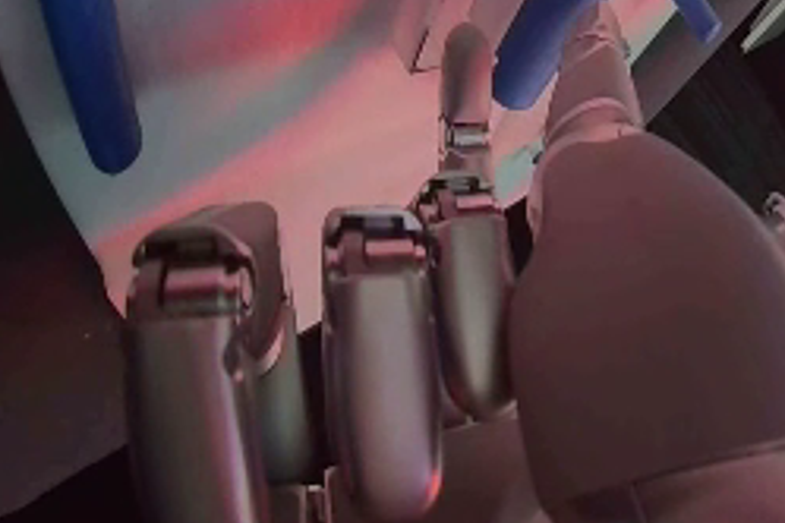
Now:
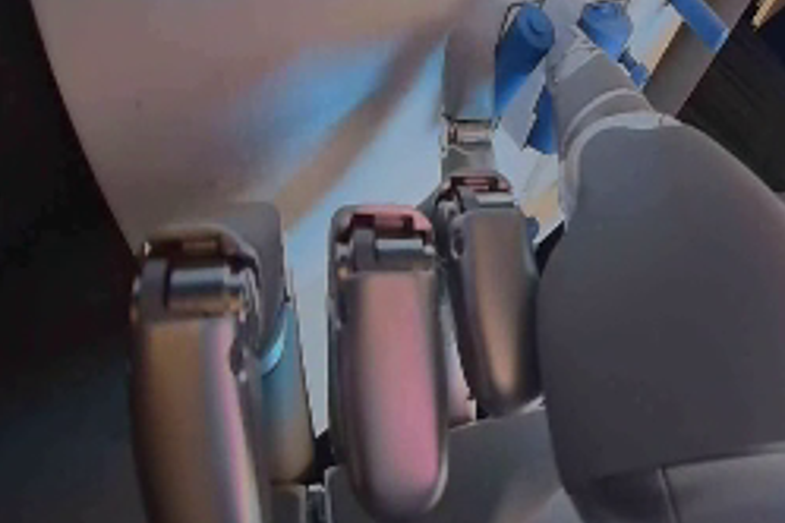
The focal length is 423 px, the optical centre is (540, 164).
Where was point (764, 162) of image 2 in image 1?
[739, 183]
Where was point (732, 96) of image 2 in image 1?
[713, 115]
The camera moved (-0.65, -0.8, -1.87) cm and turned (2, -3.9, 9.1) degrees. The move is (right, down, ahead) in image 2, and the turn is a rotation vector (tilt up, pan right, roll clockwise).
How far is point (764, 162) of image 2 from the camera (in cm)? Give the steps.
In image 1: (739, 183)
Lens distortion: too large to triangulate
Depth ≈ 173.5 cm
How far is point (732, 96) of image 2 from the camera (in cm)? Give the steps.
In image 1: (713, 115)
Lens distortion: too large to triangulate
Depth ≈ 189.2 cm
